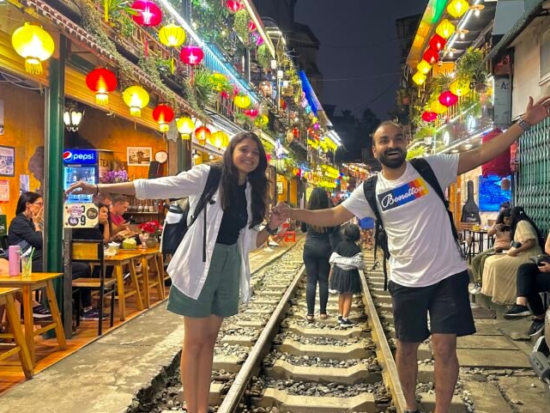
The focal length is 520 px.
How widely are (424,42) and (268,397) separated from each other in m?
24.1

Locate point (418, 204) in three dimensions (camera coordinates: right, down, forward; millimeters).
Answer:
(1029, -12, 3693)

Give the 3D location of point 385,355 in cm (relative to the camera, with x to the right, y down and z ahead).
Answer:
(122, 164, 568)

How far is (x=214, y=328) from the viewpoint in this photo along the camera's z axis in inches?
152

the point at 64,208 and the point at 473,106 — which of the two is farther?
the point at 473,106

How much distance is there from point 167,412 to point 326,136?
5760cm

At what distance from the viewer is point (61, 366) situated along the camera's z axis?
5934 mm

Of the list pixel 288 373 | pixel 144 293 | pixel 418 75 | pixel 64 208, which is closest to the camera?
pixel 288 373

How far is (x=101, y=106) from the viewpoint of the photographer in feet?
35.1

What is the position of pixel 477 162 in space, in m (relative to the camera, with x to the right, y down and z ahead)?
(1.51, -0.33, 3.82)

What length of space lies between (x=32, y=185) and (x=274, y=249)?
11300 millimetres

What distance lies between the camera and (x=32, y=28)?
6.19m

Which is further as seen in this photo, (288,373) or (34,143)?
(34,143)

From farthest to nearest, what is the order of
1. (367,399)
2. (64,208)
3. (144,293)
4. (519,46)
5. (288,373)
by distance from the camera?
(519,46) → (144,293) → (64,208) → (288,373) → (367,399)

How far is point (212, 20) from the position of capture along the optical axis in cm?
1911

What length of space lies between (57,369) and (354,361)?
338 cm

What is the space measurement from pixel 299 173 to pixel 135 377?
3427 cm

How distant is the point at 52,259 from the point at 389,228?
5.65 m

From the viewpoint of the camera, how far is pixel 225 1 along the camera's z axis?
19.7 metres

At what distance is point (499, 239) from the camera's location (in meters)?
9.80

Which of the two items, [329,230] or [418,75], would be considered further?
[418,75]

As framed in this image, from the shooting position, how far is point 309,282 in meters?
8.37

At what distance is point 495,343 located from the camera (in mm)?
7055
